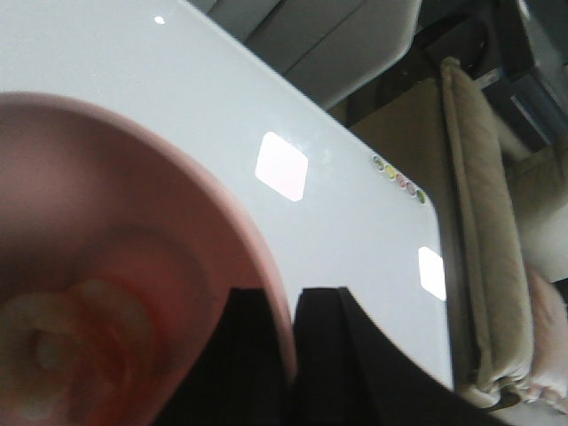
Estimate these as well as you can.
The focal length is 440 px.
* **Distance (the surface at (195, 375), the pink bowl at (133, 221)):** 89mm
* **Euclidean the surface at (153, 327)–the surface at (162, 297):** 12mm
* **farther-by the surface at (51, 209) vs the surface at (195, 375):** 69mm
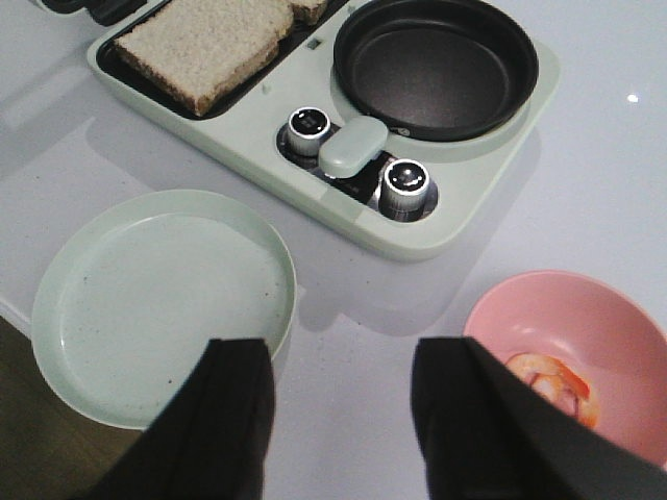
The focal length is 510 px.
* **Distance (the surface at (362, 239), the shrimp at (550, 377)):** 158mm
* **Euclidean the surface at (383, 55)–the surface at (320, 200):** 168mm
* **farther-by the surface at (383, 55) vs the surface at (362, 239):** 83mm
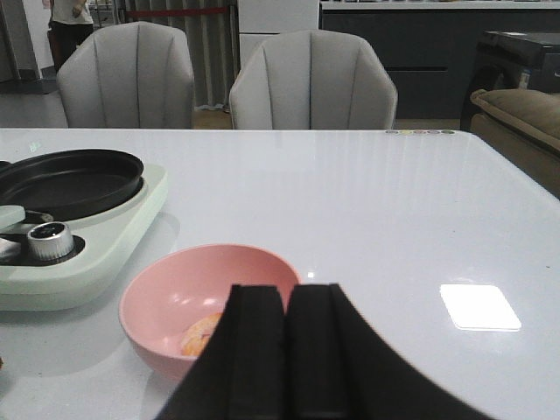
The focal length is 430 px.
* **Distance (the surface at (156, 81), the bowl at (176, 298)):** 1358mm
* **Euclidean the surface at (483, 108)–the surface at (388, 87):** 640mm
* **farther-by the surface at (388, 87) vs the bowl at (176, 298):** 838mm
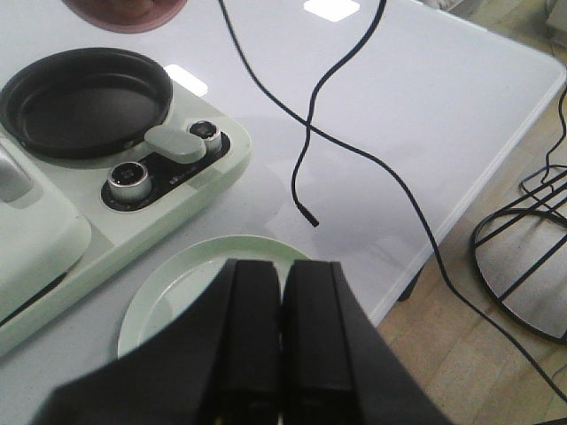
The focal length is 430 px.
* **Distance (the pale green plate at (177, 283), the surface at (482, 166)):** 381mm
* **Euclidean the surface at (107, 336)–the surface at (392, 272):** 264mm
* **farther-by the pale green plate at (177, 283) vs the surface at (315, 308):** 304mm
